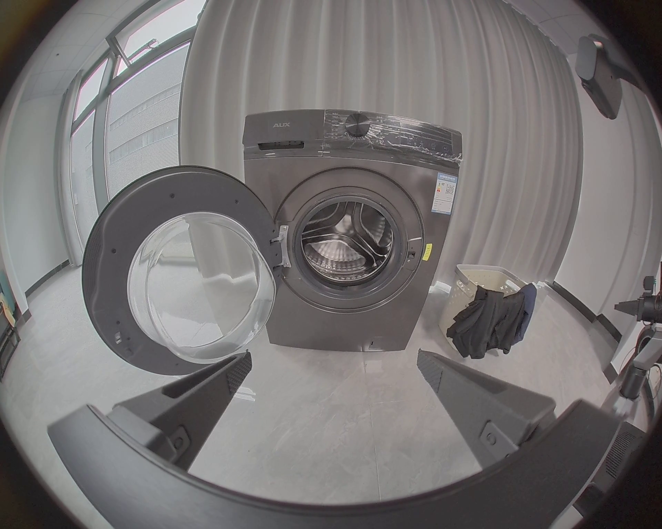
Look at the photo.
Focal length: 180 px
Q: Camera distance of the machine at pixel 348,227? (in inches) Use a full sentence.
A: The machine at pixel 348,227 appears at a camera distance of 30.3in.
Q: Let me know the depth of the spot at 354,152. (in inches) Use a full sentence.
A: Looking through the camera, the spot at 354,152 is about 15.3in away.
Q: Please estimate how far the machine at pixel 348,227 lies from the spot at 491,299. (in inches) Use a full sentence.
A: From the machine at pixel 348,227 to the spot at 491,299 it is 25.3in.
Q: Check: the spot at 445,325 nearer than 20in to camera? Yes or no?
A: no
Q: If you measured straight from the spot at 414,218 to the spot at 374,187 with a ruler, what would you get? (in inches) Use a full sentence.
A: The spot at 414,218 and the spot at 374,187 sit about 5.6in from each other.
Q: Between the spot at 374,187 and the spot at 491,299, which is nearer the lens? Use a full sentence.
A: Of the spot at 491,299 and the spot at 374,187, the lower depth value goes to the spot at 374,187.
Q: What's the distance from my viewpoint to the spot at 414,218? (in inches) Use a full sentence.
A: The camera's distance to the spot at 414,218 comes out to 18.2in.
